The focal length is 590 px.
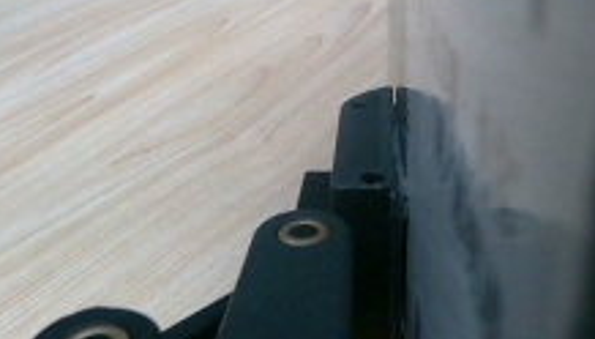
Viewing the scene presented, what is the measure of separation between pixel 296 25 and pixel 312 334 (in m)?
0.321

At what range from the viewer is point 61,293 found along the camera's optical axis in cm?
24.1

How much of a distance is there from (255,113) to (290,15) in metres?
0.103

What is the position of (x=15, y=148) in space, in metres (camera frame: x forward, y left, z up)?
(0.309, 0.136, 0.011)

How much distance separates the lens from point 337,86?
31.7cm

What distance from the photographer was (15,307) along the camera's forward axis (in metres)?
0.239

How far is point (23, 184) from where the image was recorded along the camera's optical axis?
0.289 m

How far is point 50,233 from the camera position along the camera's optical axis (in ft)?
0.866

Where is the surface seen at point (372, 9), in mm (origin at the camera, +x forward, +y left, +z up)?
(373, -49, 103)

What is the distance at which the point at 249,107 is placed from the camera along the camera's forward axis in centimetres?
31.2

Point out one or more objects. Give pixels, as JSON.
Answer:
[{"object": "cover", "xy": [509, 132]}]

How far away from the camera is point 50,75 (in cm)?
35.6

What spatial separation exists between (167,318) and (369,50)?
0.189 metres

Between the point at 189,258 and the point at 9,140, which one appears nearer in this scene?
the point at 189,258

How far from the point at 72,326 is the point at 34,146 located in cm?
26.5

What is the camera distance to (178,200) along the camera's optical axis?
0.881ft

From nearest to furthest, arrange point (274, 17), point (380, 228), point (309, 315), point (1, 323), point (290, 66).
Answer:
point (309, 315), point (380, 228), point (1, 323), point (290, 66), point (274, 17)

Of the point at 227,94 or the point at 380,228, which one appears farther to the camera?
the point at 227,94
